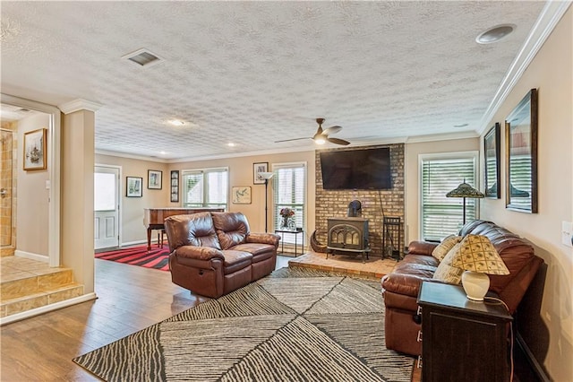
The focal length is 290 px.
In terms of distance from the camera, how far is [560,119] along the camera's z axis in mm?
1778

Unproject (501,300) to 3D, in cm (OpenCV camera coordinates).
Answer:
(143, 73, 193)

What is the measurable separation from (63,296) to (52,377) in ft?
5.50

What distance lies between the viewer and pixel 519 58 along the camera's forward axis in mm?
2369

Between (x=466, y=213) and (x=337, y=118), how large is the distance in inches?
116

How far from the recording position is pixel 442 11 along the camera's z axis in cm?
179

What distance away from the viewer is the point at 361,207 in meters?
5.94

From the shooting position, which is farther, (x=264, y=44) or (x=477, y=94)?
(x=477, y=94)

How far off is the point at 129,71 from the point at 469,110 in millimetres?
4086

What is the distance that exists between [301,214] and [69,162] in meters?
4.38

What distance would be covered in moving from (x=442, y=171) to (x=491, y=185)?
163 centimetres

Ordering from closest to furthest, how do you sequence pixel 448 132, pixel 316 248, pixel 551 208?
pixel 551 208 → pixel 448 132 → pixel 316 248

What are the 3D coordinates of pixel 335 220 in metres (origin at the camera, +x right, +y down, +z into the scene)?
(0.95, 0.56, 5.62)

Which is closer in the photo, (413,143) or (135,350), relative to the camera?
(135,350)

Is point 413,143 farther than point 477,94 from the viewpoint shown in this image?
Yes

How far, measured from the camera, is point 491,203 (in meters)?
3.93

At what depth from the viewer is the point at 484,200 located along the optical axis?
178 inches

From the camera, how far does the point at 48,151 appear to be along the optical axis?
3822 mm

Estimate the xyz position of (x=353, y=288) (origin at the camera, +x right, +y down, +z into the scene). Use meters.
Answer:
(0.94, 1.37, 4.08)

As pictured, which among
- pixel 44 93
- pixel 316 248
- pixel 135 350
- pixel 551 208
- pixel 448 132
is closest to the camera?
pixel 551 208

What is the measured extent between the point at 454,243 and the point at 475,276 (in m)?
1.57

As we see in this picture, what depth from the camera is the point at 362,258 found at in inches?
212

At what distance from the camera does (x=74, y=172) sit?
370 centimetres
